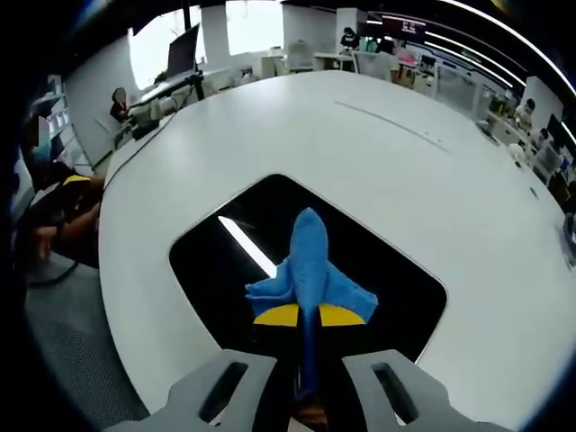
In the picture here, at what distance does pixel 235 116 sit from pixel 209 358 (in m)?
0.435

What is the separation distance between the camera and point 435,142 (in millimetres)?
296

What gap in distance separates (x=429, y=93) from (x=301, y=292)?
8.646 ft

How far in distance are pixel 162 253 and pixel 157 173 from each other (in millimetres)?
176

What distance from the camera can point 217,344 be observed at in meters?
0.109

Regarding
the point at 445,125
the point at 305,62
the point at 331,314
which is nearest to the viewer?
the point at 331,314

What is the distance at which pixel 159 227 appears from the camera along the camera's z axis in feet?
0.596

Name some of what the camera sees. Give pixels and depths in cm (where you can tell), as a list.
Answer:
- blue cleaning cloth (308, 265): 11.2 cm
- mirror (216, 261)
- bright reflected strip (245, 246): 16.1 cm

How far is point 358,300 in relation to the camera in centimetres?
11.3

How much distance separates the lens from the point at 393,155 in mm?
253

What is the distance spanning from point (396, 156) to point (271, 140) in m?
0.195

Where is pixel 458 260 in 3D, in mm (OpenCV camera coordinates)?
(167, 42, 145)

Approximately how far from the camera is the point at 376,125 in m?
0.320

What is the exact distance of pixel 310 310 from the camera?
0.326ft

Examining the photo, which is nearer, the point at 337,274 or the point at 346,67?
the point at 337,274

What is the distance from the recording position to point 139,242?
16.9 centimetres

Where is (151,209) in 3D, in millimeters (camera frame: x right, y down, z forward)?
(-199, -15, 200)

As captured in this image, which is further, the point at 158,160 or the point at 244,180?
the point at 158,160
